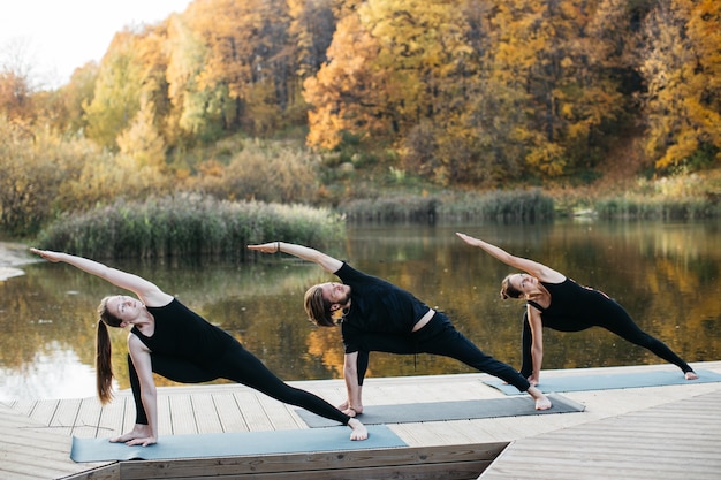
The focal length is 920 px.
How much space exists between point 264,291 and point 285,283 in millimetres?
1186

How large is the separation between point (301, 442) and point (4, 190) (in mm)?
18871

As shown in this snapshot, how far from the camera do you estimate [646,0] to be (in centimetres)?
4219

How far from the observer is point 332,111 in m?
41.1

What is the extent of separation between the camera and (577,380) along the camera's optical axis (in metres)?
6.44

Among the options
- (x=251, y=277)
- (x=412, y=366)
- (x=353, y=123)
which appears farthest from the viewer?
(x=353, y=123)

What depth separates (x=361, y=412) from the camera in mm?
5434

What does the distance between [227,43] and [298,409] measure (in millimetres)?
41881

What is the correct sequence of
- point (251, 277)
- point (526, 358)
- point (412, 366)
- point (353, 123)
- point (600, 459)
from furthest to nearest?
1. point (353, 123)
2. point (251, 277)
3. point (412, 366)
4. point (526, 358)
5. point (600, 459)

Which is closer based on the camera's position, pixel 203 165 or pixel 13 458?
pixel 13 458

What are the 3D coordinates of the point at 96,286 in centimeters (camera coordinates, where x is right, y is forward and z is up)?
(-447, 1552, -78)

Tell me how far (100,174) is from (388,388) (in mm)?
18011

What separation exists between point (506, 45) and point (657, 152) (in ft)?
26.1

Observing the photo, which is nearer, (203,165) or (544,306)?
(544,306)

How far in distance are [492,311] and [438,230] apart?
584 inches

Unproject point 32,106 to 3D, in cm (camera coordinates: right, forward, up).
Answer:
(-1526, 4275, 622)

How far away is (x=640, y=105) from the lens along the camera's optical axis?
39562 millimetres

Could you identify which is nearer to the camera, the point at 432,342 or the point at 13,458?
the point at 13,458

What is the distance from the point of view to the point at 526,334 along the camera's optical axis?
6.39m

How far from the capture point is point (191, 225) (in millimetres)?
19172

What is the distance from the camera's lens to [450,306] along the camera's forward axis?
1193 cm

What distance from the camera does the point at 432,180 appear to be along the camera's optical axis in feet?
128

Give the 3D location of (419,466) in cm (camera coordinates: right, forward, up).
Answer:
(30, 471, -116)
